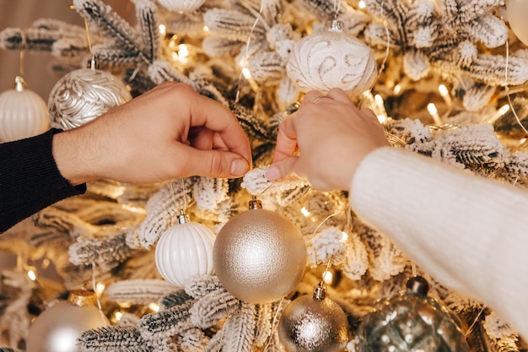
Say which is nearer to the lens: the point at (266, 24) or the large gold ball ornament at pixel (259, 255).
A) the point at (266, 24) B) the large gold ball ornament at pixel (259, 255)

B) the large gold ball ornament at pixel (259, 255)

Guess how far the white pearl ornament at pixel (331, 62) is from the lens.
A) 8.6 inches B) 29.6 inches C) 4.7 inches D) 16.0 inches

B) 29.6 inches

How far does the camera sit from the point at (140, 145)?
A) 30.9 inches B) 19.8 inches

A) 30.9 inches

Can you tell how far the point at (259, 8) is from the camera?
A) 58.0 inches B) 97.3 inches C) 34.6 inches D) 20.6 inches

C) 34.6 inches

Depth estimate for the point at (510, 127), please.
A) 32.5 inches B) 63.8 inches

A) 32.5 inches

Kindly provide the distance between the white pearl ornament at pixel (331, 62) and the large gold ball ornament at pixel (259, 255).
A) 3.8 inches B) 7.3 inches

B) 7.3 inches

